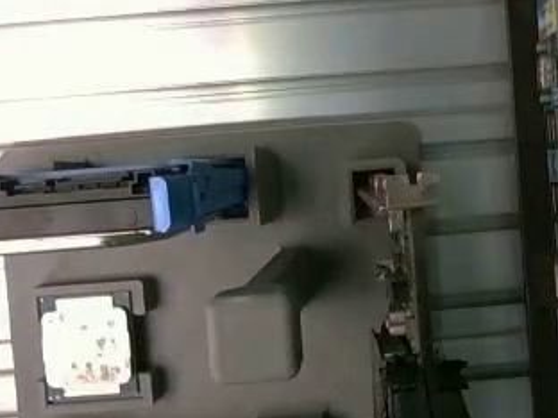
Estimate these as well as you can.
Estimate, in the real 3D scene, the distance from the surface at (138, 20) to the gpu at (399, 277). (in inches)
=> Around 8 inches.
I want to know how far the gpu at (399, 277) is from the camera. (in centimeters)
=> It's roughly 30 centimeters from the lens.
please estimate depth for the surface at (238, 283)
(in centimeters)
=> Around 38 centimeters.
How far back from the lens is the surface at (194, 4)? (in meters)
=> Maybe 0.37 meters.
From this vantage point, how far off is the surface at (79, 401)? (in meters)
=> Looks like 0.38 meters.
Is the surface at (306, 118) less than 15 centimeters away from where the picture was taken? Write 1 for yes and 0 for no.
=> 0
